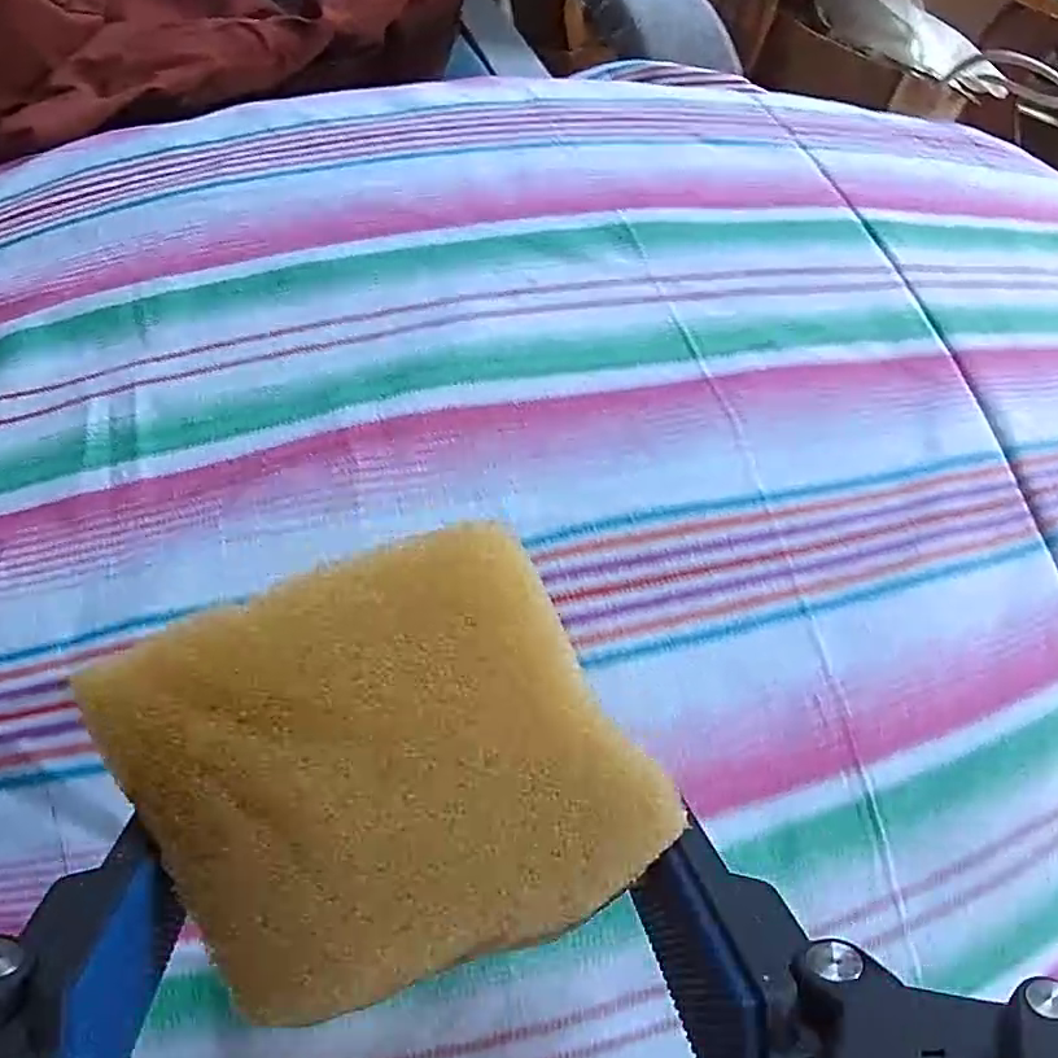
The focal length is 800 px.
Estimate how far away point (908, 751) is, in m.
0.16
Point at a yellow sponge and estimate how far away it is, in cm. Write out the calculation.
Position in the image: (383, 769)
Edge pixels: (172, 874), (584, 675)
Size in the image = √((584 − 172)² + (874 − 675)²) = 458 px
Physical size ≈ 5.8 cm
Depth = focal length × physical size / size in the image = 800 × 5.8 / 458 = 10.1 cm
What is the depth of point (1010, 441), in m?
0.20
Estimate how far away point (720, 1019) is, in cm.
7.6
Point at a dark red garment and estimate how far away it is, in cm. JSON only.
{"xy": [0, 68], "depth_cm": 30.3}
